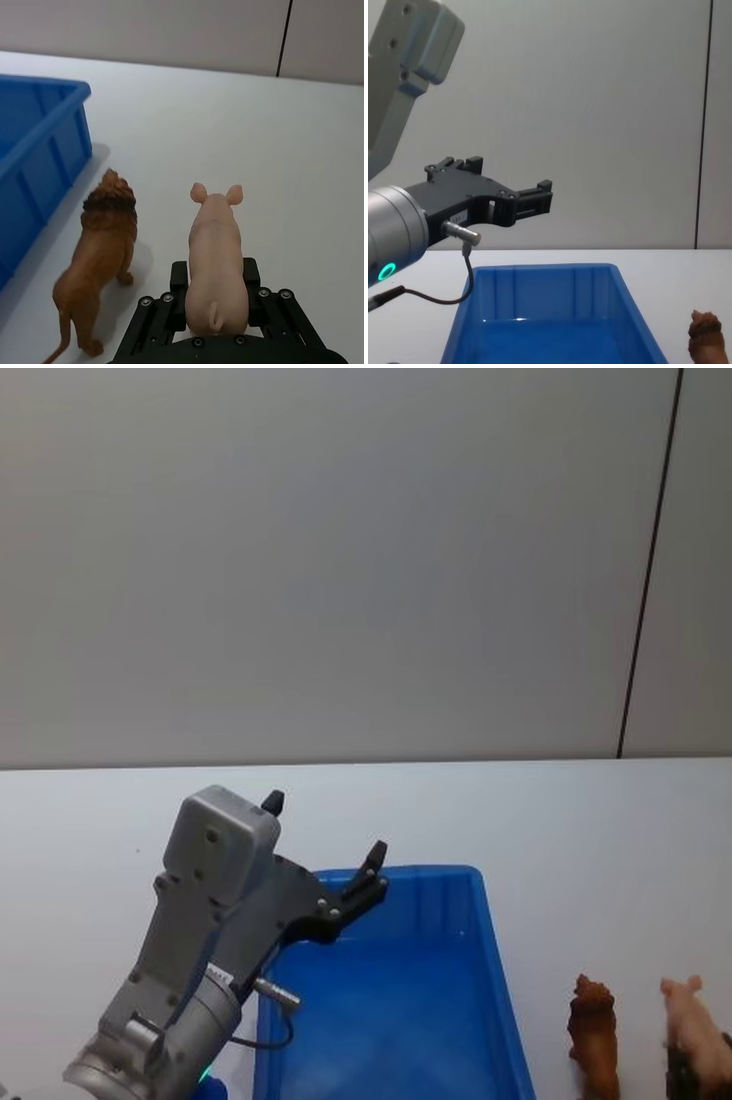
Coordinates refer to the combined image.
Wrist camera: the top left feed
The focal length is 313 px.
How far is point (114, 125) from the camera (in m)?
0.373
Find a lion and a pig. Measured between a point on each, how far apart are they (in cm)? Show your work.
Lion: at (98, 253), depth ≈ 17.2 cm
Pig: at (212, 237), depth ≈ 15.7 cm
Difference across the image ≈ 6.4 cm
Depth difference = 17.2 - 15.7 = 1.5 cm
Straight-line distance = √(difference across the image² + depth difference²) = √(6.4² + 1.5²) = 6.6 cm
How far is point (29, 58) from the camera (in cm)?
52.3
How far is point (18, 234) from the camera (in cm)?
21.6
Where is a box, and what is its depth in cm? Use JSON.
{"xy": [31, 169], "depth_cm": 21.8}
